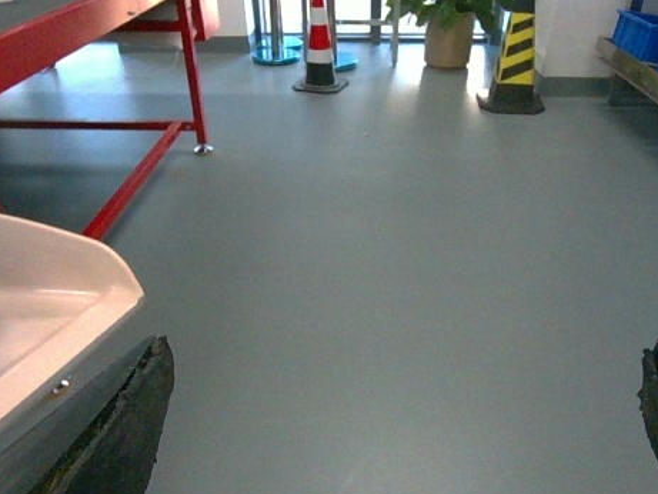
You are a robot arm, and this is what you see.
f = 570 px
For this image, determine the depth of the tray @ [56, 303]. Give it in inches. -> 12.5 inches
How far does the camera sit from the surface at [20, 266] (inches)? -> 12.8 inches
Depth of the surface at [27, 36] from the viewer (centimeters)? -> 122.1 centimeters
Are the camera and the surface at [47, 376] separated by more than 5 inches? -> yes
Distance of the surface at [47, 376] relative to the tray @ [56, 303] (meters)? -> 0.060 meters
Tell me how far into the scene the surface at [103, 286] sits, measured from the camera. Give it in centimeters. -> 32.4 centimeters
